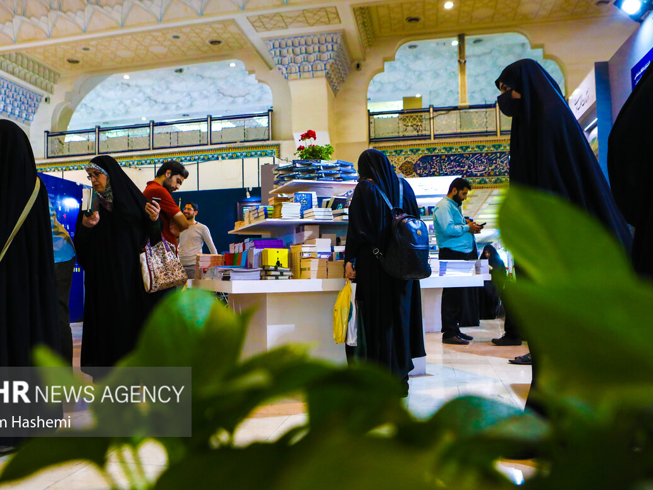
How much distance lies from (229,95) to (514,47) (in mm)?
6891

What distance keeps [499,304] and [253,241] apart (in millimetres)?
4058

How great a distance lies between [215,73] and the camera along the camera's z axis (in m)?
12.1

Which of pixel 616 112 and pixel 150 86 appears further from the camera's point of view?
pixel 150 86

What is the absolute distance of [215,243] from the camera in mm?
8563

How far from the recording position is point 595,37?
27.3 feet

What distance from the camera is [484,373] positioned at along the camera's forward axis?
9.37ft

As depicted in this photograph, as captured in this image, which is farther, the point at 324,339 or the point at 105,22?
the point at 105,22

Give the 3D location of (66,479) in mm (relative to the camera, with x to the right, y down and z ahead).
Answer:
(-817, 736, 1583)

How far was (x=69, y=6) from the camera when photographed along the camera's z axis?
7419 mm

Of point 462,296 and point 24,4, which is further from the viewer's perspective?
point 24,4

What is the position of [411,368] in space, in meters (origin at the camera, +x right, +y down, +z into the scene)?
(0.42, 0.61, 2.54)

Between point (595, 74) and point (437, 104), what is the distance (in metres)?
10.2

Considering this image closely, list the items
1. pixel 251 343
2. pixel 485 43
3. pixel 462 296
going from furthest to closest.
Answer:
pixel 485 43 → pixel 462 296 → pixel 251 343

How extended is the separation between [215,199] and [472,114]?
4733 millimetres

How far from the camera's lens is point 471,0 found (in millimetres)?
8094

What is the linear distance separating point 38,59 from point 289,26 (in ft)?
16.5

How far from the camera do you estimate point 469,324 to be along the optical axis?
511 centimetres

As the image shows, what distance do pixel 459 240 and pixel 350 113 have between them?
17.1 ft

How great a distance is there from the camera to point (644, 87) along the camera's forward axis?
44.9 inches

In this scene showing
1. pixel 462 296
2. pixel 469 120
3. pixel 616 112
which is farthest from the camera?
pixel 469 120

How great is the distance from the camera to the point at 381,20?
8.48 meters

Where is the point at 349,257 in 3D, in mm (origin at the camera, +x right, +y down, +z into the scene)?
(113, 63, 2564)
